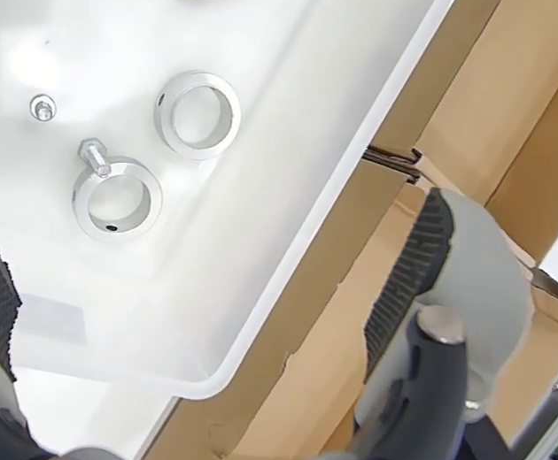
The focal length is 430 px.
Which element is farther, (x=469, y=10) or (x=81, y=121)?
(x=469, y=10)

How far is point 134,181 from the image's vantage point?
0.790 ft

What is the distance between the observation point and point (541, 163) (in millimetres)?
408

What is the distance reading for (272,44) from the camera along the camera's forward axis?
0.253 m

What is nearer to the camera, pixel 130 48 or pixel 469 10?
pixel 130 48

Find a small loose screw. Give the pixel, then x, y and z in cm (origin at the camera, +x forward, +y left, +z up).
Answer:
(41,110), at (20.0, 12.2, 6.1)

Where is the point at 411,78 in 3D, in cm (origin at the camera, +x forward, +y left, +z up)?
(26.8, -8.1, 9.4)

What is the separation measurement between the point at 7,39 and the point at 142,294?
168mm

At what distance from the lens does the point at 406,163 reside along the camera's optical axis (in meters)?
0.256

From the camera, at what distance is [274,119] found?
0.899ft

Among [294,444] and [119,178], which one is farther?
[294,444]

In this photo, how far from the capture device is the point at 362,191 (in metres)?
0.270

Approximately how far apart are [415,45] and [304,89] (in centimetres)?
9.7

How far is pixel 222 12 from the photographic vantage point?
0.751 feet

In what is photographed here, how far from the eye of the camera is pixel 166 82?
8.99 inches

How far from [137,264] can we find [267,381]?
110 mm

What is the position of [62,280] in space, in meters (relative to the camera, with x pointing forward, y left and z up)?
(0.245, 0.132, -0.031)

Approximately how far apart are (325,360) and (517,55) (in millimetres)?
310

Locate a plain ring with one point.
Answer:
(196, 113)
